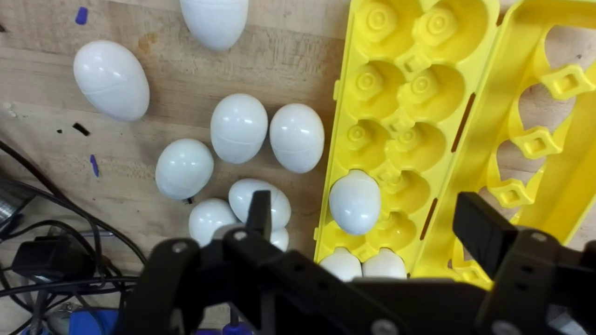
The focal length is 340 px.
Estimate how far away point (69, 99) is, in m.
0.29
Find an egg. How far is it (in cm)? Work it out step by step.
Location: (110, 78)
Endpoints: (88, 100), (138, 60)
Apparent span = sqrt((138 - 88)^2 + (100 - 60)^2) = 64 px
Actual span ≈ 4.5 cm
Distance = focal length * actual span / apparent span = 340 * 4.5 / 64 = 23.9 cm
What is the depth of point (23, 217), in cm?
33.6
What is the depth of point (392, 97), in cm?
27.0
